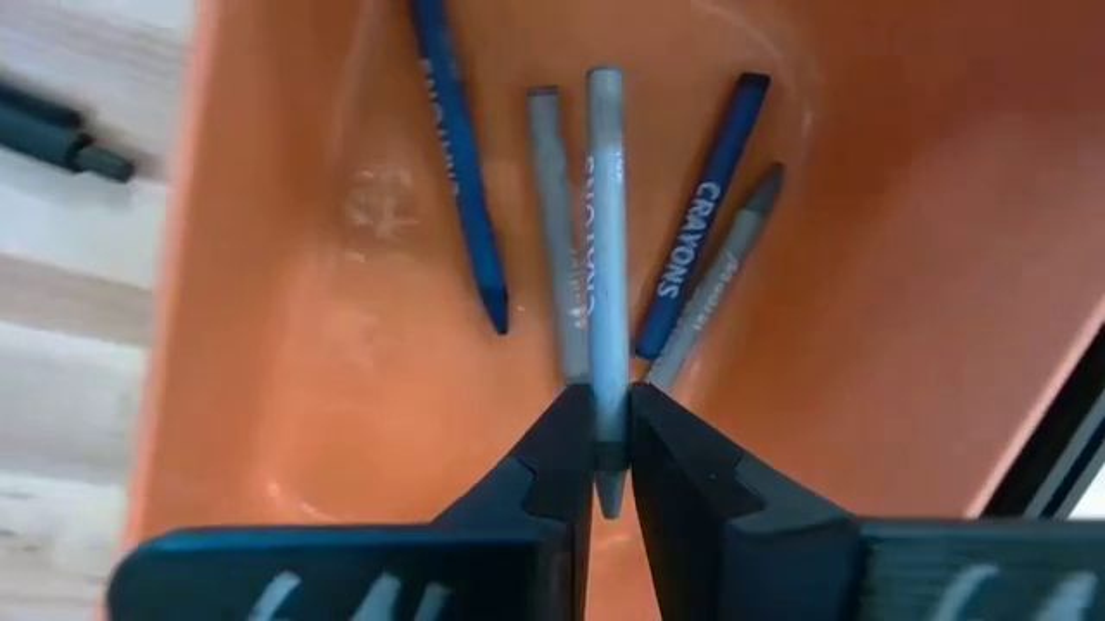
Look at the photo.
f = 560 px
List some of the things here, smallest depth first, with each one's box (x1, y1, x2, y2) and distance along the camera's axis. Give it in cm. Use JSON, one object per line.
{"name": "orange plastic bin", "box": [129, 0, 1105, 542], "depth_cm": 11.8}
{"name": "black marker", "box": [0, 85, 135, 183], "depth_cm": 12.0}
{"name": "blue crayon", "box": [411, 0, 508, 335], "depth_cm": 13.5}
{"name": "blue crayon", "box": [635, 74, 770, 361], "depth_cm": 15.5}

